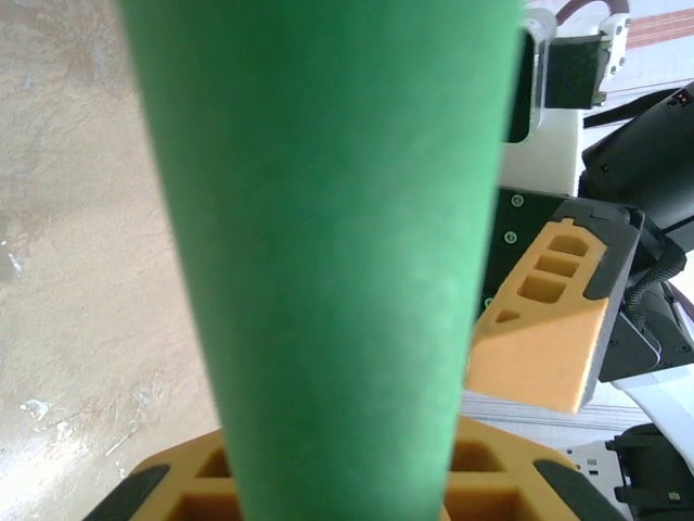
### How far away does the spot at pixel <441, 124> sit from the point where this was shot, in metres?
That's 0.040 metres.

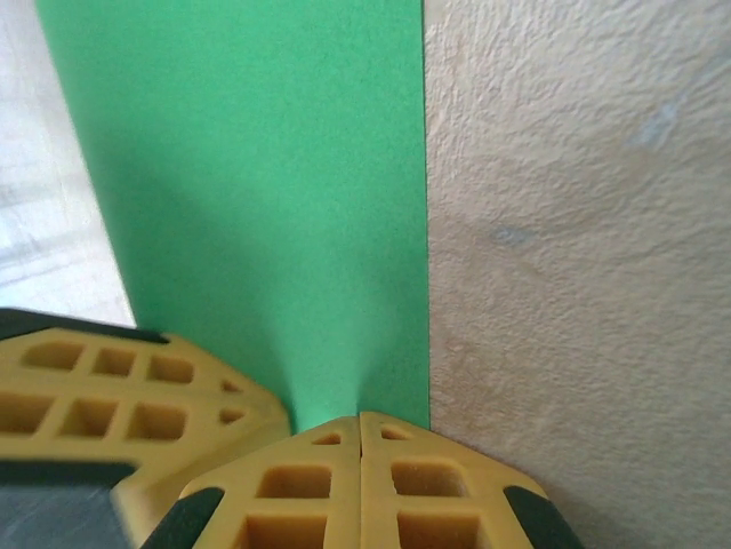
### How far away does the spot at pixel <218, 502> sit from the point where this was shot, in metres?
That's 0.060 metres.

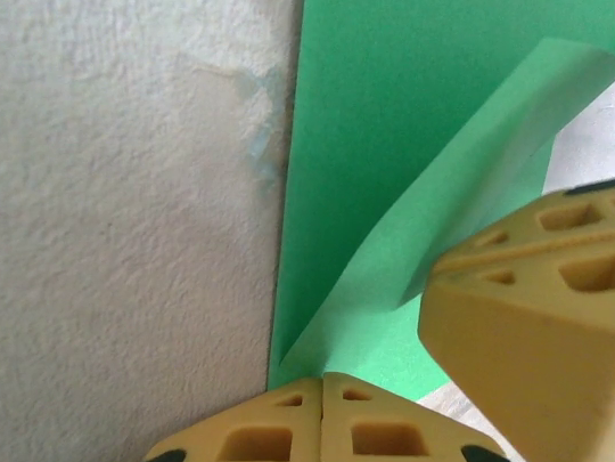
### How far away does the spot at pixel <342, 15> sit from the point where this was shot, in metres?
That's 0.067 metres.

